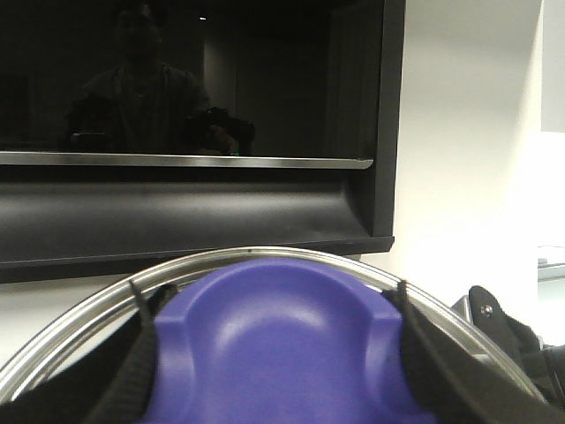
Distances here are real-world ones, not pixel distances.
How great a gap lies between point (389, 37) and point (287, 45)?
0.133 metres

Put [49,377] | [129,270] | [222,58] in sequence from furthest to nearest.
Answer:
[222,58] → [129,270] → [49,377]

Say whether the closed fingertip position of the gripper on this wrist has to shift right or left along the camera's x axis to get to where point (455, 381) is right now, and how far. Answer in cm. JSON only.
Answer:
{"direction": "right", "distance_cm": 3.4}

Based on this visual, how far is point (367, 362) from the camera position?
0.098 meters

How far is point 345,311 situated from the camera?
0.342 ft

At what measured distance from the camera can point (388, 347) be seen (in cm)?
9.8

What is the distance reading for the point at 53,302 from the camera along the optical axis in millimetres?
511

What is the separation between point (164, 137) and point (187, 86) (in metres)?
0.067

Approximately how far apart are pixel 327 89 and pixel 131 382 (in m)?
0.547

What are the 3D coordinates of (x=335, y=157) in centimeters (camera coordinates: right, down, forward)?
(7.1, -4.9, 58.6)

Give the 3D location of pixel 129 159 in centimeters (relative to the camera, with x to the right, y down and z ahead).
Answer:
(-16.7, -3.8, 47.5)

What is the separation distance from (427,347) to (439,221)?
0.665 m

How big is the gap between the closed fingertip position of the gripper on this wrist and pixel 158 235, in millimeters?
410

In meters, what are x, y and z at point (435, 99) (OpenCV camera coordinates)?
(0.244, -0.152, 0.698)

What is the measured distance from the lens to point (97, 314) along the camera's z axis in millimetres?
169

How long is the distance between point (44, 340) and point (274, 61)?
1.531 feet

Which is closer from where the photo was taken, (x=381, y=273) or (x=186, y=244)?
(x=381, y=273)

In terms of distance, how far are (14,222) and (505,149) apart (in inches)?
29.17

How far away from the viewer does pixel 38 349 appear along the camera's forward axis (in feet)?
0.517

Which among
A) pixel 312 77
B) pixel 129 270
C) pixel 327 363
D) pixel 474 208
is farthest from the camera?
pixel 474 208

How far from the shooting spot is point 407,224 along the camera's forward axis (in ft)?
2.282

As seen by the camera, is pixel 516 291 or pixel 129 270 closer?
pixel 129 270

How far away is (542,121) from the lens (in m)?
0.816

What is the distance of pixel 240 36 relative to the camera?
537 mm

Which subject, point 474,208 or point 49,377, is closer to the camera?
point 49,377

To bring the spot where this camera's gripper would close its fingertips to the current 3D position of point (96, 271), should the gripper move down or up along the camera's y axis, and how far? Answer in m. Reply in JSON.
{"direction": "down", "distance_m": 0.050}

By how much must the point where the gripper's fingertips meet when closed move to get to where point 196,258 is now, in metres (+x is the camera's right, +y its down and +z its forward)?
(-0.037, -0.006, 0.070)
